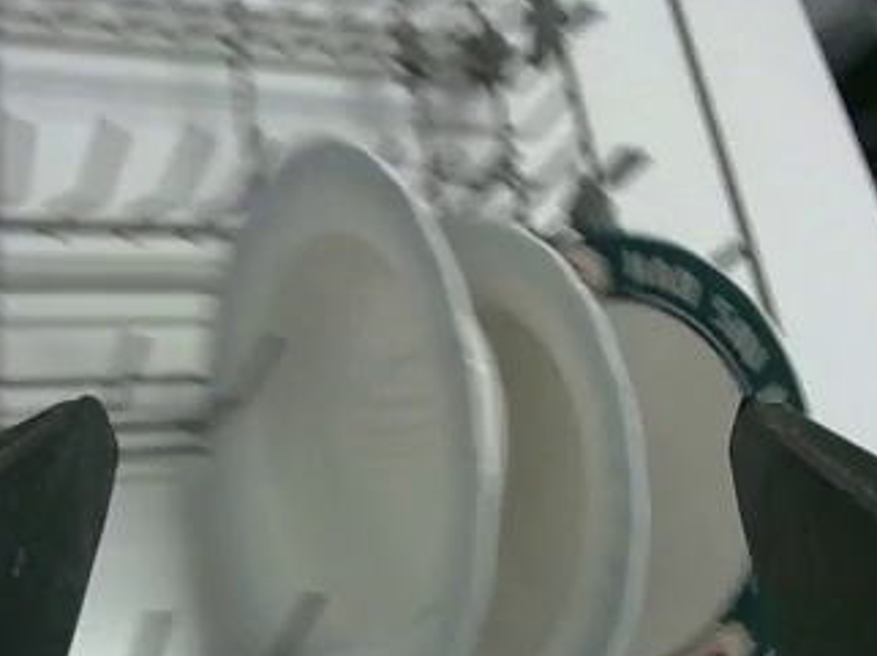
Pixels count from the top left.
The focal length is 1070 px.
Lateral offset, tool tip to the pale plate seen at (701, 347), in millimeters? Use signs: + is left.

-91

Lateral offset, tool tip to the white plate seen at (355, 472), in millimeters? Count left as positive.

28

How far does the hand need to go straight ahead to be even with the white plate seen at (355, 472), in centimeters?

9.8

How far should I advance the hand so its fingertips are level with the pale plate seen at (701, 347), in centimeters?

14.6

